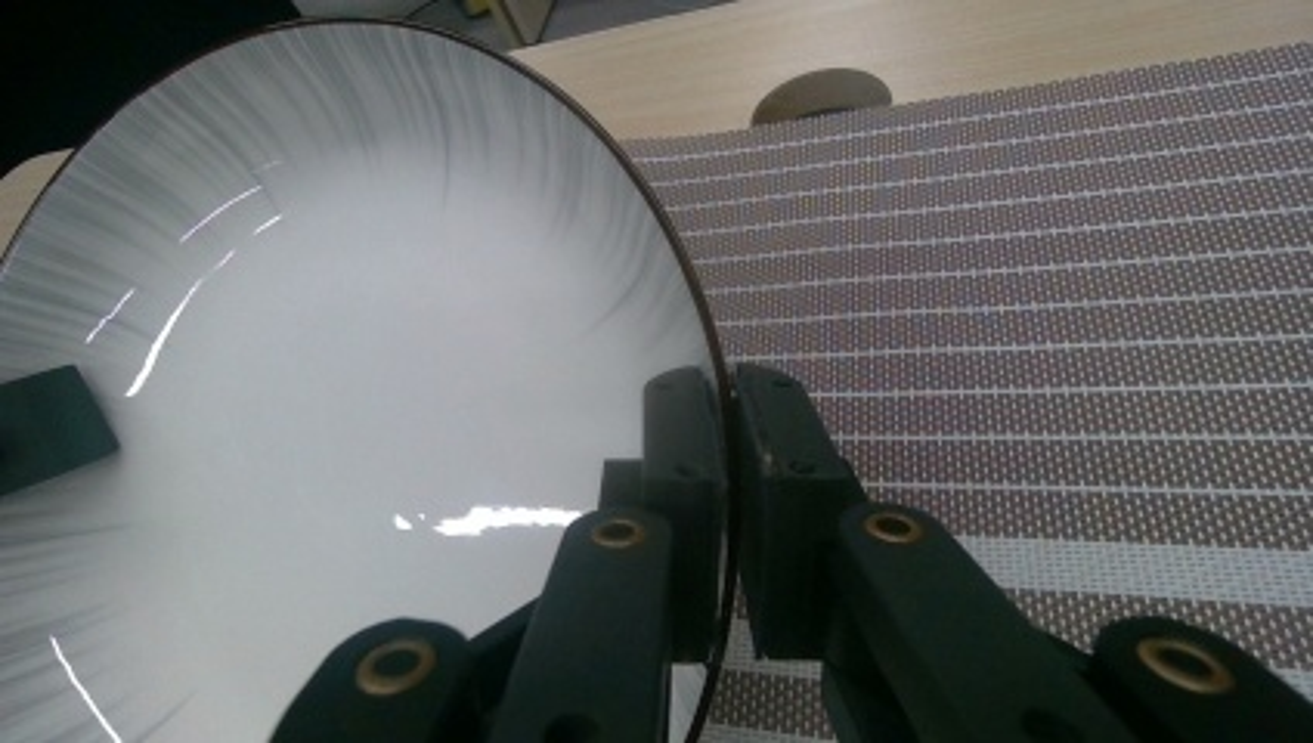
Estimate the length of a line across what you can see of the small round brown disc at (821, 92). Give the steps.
Actual size ~ 4.6 cm
Opposite edges: (759, 101), (885, 83)
Apparent size = sqrt((885 - 759)**2 + (101 - 83)**2) = 127 px
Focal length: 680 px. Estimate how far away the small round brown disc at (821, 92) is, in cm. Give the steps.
Depth = focal length * actual size / apparent size = 680 * 4.6 / 127 = 24.6 cm
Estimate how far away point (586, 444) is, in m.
0.139
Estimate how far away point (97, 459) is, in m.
0.162
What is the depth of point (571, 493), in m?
0.141
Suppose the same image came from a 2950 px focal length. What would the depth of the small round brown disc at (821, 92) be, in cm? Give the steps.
Depth = focal length * actual size / apparent size = 2950 * 4.6 / 127 = 106.9 cm
